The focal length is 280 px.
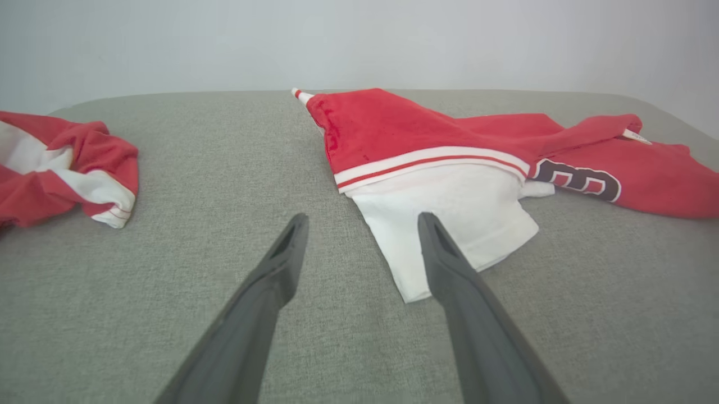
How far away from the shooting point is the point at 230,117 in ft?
1.063

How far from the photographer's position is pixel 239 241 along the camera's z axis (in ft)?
0.662

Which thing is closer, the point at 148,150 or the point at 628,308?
the point at 628,308

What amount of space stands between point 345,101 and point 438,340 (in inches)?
7.68

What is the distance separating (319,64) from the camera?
21.96 inches

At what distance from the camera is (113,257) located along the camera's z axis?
0.188 metres

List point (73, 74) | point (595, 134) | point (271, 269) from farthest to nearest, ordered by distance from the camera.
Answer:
point (73, 74) > point (595, 134) > point (271, 269)

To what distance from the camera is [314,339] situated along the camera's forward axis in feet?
0.542

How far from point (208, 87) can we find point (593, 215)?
2.164 ft

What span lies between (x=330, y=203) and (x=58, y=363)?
0.195 meters

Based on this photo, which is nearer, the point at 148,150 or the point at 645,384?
the point at 645,384

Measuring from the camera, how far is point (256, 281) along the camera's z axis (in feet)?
0.246

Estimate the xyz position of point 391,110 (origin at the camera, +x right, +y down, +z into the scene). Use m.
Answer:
(0.027, -0.087, 0.229)

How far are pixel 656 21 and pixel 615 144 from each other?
0.662 meters

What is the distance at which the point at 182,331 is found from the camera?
0.162 meters

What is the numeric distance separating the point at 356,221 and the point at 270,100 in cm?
24.1

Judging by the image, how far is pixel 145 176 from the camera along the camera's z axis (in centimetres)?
24.5

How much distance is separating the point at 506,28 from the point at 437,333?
2.188 ft

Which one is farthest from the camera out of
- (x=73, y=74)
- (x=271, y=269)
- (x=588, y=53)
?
(x=588, y=53)

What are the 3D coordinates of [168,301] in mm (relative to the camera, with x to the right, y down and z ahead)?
(-122, 56, 172)

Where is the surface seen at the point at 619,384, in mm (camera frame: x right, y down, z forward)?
(164, 108, 163)

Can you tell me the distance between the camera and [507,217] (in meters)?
0.206

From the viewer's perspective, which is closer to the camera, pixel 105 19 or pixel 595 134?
pixel 595 134
